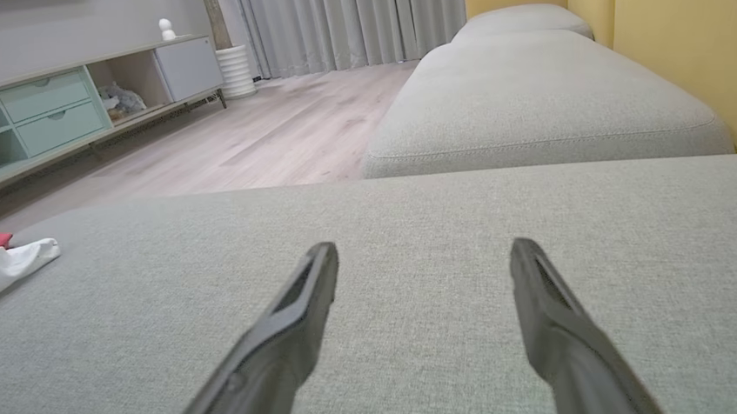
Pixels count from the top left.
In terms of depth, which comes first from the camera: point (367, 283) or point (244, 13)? point (367, 283)
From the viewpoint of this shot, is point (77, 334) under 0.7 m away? yes
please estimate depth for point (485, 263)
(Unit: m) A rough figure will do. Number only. 0.28
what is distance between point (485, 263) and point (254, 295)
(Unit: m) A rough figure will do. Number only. 0.16
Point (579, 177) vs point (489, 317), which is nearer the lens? point (489, 317)
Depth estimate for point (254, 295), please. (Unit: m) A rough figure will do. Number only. 0.30
